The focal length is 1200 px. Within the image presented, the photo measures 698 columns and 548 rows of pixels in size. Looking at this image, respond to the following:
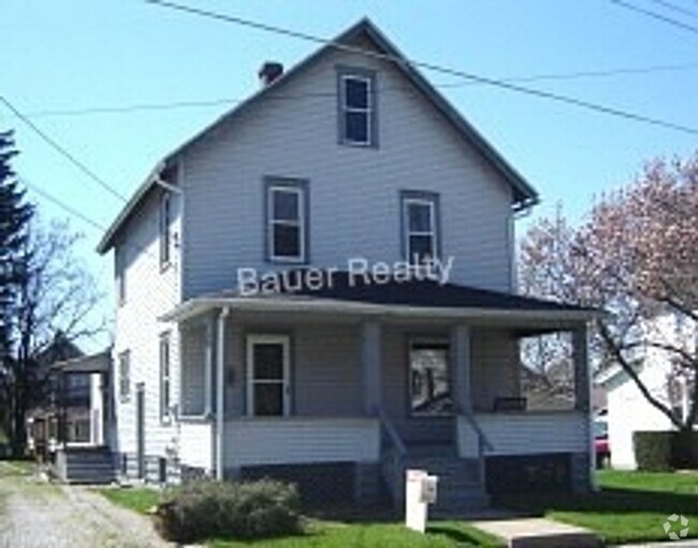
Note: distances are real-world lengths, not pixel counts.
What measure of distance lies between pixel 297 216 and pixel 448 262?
3845mm

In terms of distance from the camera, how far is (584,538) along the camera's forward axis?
1762 cm

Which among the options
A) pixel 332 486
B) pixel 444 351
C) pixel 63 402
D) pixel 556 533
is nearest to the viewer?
pixel 556 533

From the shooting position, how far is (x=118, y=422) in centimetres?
3350

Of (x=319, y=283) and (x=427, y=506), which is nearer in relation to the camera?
(x=427, y=506)

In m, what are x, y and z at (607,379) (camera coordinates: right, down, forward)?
(10.37, 4.25, 48.19)

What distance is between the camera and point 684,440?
34.6 metres

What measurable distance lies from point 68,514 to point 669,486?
1308 centimetres

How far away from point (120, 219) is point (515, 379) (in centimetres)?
1161

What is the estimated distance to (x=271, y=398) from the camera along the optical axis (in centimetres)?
2522

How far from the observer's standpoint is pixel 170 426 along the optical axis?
88.3 ft

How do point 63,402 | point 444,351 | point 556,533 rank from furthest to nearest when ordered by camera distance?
point 63,402 → point 444,351 → point 556,533

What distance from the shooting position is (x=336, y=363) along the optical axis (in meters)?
25.9

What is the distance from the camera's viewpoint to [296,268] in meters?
26.0

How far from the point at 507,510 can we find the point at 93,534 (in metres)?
7.30

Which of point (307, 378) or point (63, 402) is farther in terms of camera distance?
point (63, 402)

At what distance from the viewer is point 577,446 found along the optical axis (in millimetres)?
24781

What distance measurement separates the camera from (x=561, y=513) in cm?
2047

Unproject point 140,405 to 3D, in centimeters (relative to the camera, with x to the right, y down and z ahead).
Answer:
(-535, 337, 3075)

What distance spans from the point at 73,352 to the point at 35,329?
5107 millimetres

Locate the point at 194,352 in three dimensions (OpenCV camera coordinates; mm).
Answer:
(-3323, 1702, 25875)

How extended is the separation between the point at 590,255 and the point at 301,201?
16.6 metres

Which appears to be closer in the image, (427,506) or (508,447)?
(427,506)
